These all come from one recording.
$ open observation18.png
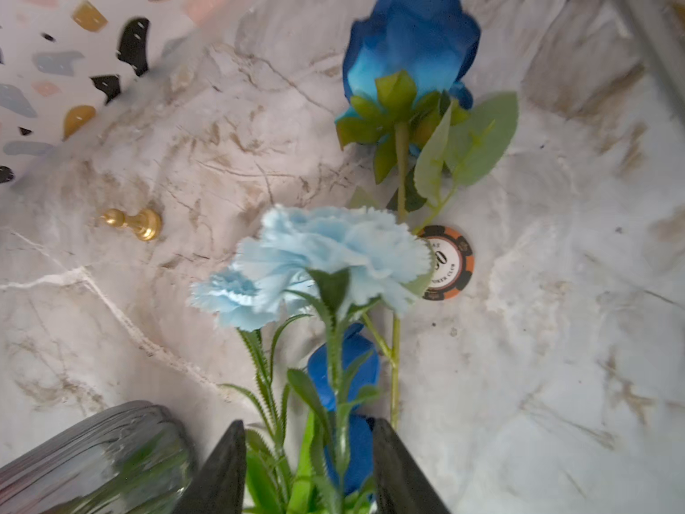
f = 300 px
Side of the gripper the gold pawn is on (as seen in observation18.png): left
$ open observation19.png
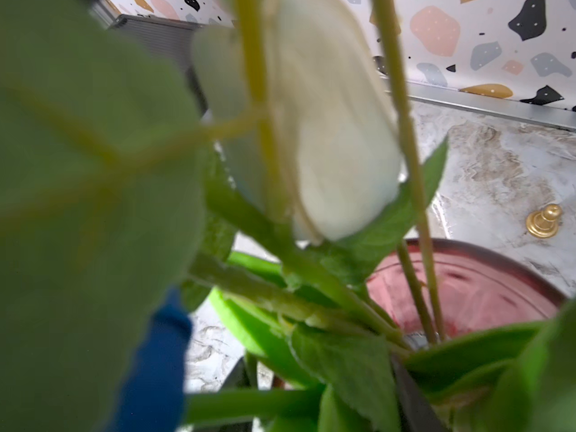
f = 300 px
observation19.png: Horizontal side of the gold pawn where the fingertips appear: left
